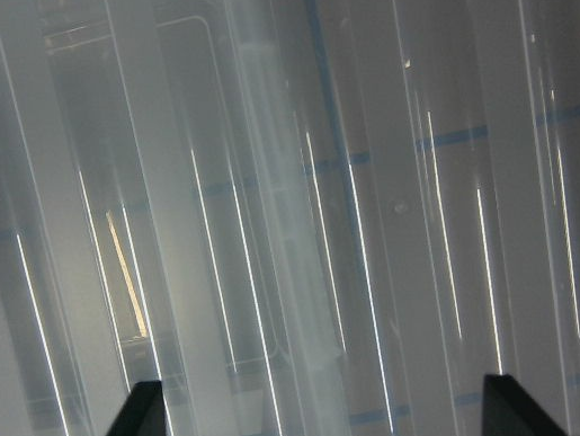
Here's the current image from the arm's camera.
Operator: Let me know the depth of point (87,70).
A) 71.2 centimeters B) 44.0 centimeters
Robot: B
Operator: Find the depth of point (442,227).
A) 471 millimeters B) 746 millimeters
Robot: A
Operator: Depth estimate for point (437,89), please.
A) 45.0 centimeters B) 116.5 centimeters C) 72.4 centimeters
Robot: A
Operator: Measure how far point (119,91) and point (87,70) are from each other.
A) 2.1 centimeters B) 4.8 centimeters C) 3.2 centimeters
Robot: C
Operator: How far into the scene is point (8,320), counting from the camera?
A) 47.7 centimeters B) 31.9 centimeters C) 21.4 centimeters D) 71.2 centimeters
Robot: A
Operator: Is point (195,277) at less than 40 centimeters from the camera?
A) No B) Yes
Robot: A
